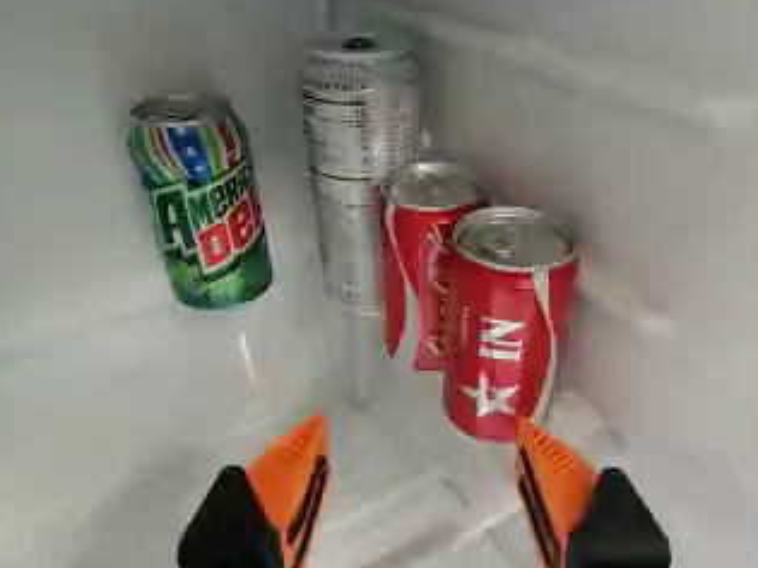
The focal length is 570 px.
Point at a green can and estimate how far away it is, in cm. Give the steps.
Location: (188, 140)
Endpoints: (172, 93), (238, 305)
Apparent size = √((238 − 172)² + (305 − 93)²) = 222 px
Physical size ≈ 12.8 cm
Distance from the camera = focal length × physical size / apparent size = 570 × 12.8 / 222 = 32.9 cm
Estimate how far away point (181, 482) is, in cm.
45.3
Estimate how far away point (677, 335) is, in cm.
23.8
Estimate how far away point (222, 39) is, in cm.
33.8
